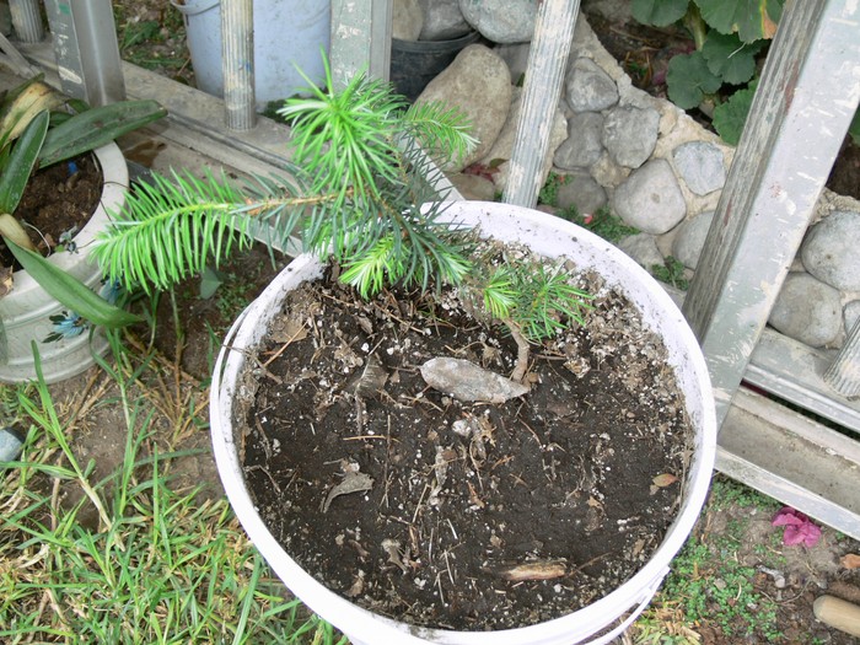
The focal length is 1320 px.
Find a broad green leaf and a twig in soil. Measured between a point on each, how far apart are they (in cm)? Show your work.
Broad green leaf: pixel (96, 128), depth: about 105.4 cm
Twig in soil: pixel (531, 570), depth: about 81.1 cm
Offset in the image plane: about 45.0 cm
Depth offset = 105.4 - 81.1 = 24.3 cm
Total distance = sqrt(offset in the image plane^2 + depth offset^2) = sqrt(45.0^2 + 24.3^2) = 51.1 cm
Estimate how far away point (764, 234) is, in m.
0.892
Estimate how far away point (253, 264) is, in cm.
119.1
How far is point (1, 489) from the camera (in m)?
1.066
